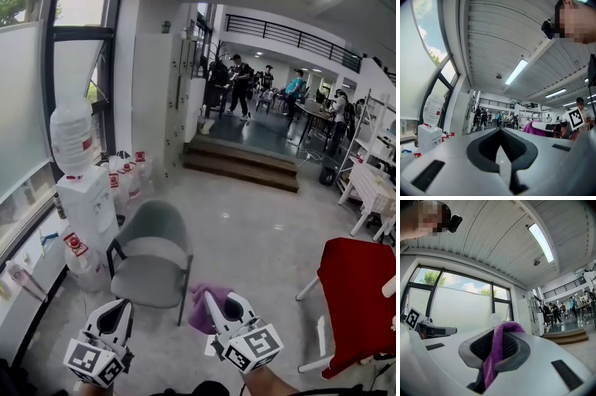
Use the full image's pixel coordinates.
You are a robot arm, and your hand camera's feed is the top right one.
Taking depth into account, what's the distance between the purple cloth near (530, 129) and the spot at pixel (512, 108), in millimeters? 4428 mm
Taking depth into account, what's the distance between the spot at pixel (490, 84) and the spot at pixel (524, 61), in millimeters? 2241 mm
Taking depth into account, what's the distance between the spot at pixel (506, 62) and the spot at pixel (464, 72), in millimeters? 1560 mm
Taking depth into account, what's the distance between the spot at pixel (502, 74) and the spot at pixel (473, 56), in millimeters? 1242 mm
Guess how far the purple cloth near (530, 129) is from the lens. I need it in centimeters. 19.3 cm
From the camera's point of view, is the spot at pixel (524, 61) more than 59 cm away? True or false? true
